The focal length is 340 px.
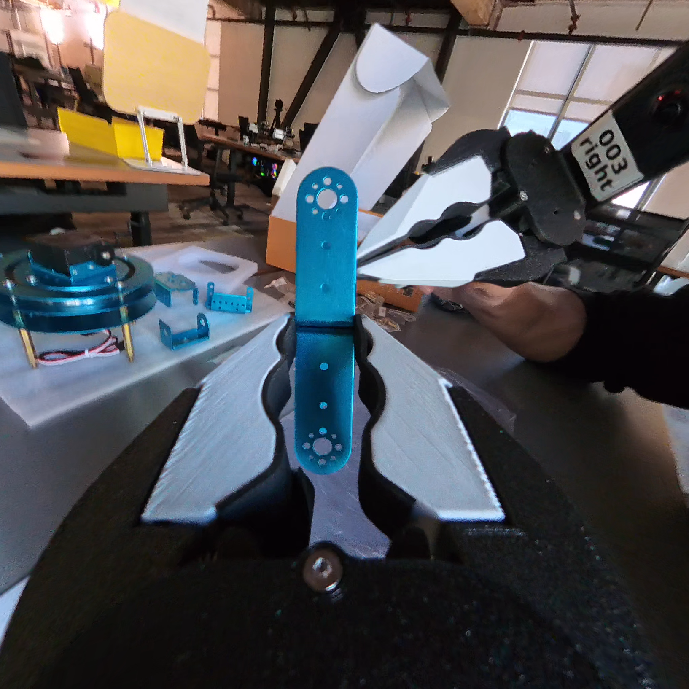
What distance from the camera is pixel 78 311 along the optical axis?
0.819 ft

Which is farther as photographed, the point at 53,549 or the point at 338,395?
the point at 338,395

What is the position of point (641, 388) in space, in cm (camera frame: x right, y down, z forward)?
(33.5, 5.0, 40.2)

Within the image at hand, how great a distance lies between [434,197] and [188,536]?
178 mm

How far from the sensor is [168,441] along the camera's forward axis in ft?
0.245

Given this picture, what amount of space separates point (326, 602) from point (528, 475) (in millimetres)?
48

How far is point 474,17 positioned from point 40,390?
22.031 feet

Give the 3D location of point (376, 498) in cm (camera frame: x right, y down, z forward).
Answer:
(0.7, 3.3, 7.3)

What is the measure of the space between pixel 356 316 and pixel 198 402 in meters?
0.068

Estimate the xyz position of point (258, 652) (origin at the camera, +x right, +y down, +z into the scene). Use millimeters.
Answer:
(-11, 39, 42)

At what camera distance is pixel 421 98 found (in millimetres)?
709

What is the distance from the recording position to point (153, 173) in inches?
41.98

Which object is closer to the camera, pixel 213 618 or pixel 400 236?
pixel 213 618

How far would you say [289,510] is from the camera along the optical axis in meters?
0.224

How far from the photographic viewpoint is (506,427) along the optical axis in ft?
1.180

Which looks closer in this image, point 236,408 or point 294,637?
point 294,637

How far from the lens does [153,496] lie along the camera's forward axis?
0.064 meters

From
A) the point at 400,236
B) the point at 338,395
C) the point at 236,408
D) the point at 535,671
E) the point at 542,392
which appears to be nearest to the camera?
the point at 535,671

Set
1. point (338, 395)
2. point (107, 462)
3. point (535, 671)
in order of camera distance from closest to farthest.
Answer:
1. point (535, 671)
2. point (338, 395)
3. point (107, 462)

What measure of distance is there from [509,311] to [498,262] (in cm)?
23.5

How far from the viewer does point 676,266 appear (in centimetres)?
475.0

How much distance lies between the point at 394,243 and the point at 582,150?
13.8cm

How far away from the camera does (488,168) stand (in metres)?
0.198
